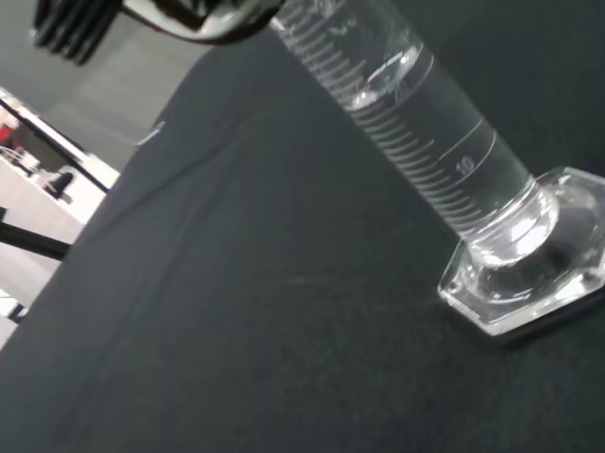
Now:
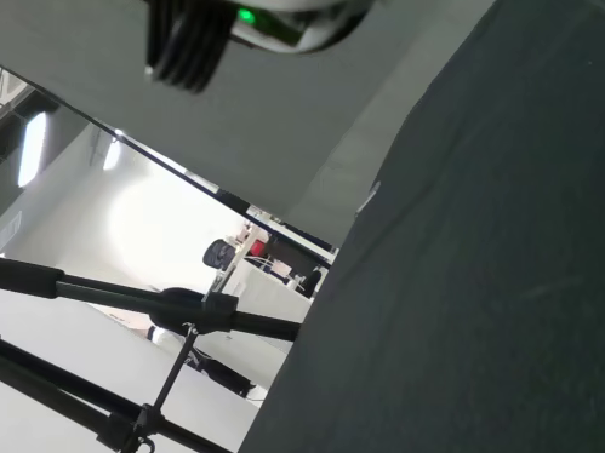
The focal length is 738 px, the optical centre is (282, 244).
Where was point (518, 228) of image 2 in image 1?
[287, 222]
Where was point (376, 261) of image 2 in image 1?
[156, 206]
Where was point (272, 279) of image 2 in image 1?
[19, 173]
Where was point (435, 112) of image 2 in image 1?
[226, 72]
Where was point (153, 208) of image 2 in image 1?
out of view
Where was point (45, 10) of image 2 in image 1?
out of view
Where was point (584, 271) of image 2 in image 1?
[330, 276]
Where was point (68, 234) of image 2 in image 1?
out of view
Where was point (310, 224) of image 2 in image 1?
[72, 127]
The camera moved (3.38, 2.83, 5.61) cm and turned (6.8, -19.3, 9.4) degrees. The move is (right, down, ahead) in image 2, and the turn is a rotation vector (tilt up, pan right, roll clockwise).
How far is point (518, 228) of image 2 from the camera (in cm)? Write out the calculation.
Same point in image 1: (287, 222)
Lens distortion: small
Corrected for the turn = (287, 222) rotated by (-6.8, 19.3, -9.4) degrees = (549, 290)
Parallax in y = 290 - 228 = 62 px
Pixels from centre = 290 - 244 = 46 px
Depth = (focal length * move down - pixels from centre * move ahead) / parallax = (738 * 2.83 - 46 * 5.61) / 62 = (2088.54 - 258.06) / 62 = 1830.48 / 62 = 29.5 cm
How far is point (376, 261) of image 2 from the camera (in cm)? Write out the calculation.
Same point in image 1: (156, 206)
Lens distortion: small
Corrected for the turn = (156, 206) rotated by (-6.8, 19.3, -9.4) degrees = (409, 295)
Parallax in y = 295 - 261 = 34 px
Pixels from centre = 295 - 244 = 51 px
Depth = (focal length * move down - pixels from centre * move ahead) / parallax = (738 * 2.83 - 51 * 5.61) / 34 = (2088.54 - 286.11) / 34 = 1802.43 / 34 = 53.0 cm
